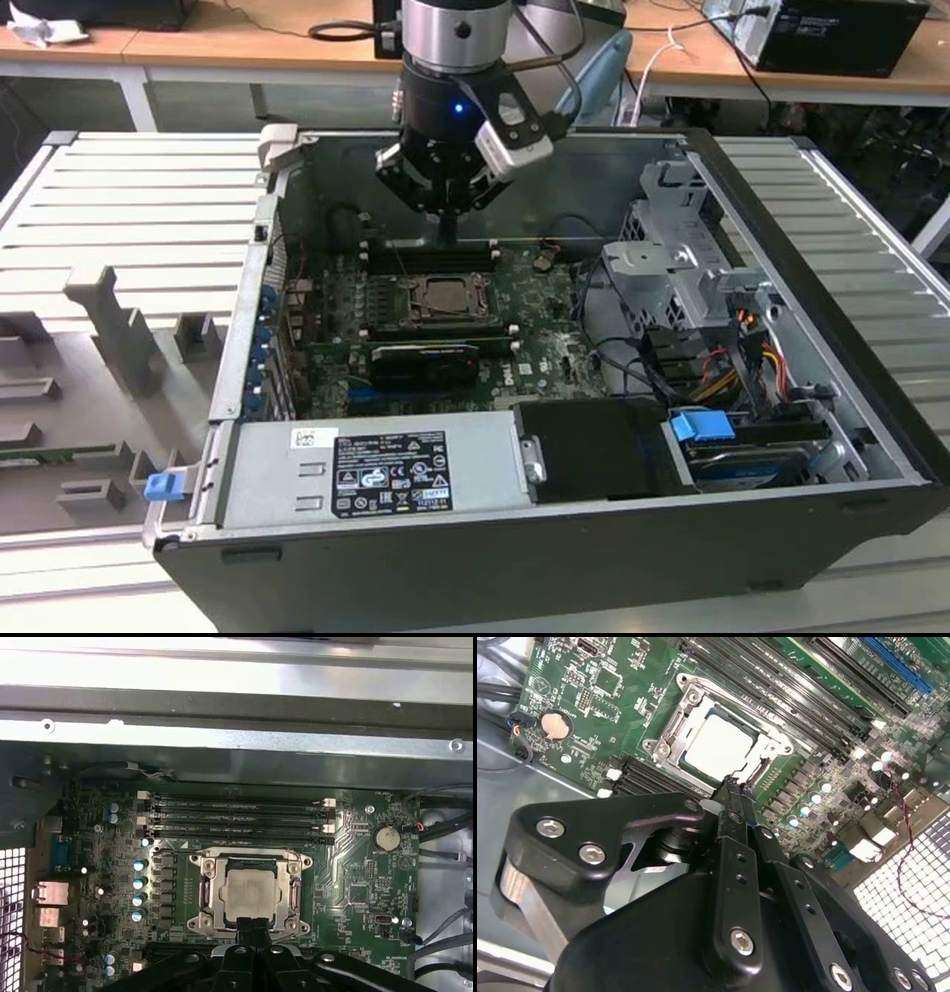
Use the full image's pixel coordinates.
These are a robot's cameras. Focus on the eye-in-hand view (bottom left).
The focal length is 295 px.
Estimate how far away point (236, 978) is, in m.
0.092
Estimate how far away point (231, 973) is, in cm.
9.5
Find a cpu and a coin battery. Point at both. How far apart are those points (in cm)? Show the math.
Cpu: at (248, 891), depth ≈ 23.7 cm
Coin battery: at (384, 836), depth ≈ 24.1 cm
Difference across the image ≈ 12.1 cm
Depth difference = 24.1 − 23.7 = 0.4 cm
Total distance = √(difference across the image² + depth difference²) = √(12.1² + 0.4²) = 12.1 cm
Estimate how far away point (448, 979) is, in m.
0.260
